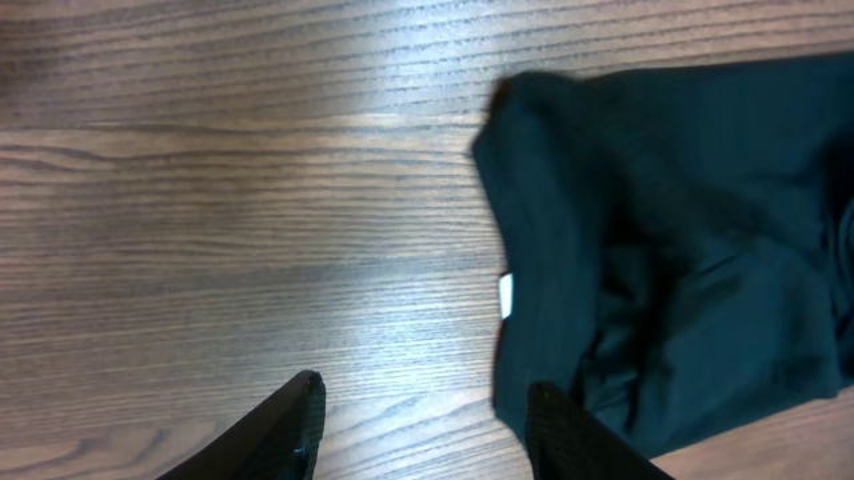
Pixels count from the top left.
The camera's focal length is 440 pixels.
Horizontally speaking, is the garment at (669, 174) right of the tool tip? Yep.
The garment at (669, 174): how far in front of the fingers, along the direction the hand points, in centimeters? 15.7
